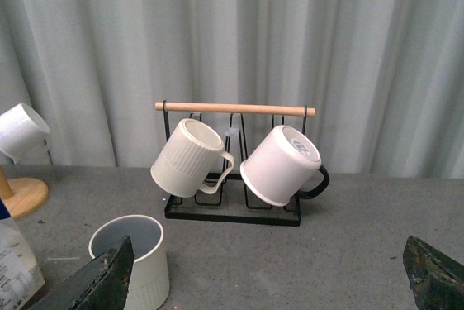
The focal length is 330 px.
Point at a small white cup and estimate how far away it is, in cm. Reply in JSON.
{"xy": [193, 149], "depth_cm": 46.2}
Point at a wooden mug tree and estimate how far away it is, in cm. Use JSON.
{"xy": [24, 194], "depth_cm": 59.4}
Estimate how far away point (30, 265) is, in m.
0.377
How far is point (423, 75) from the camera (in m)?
0.597
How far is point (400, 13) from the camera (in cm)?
54.6
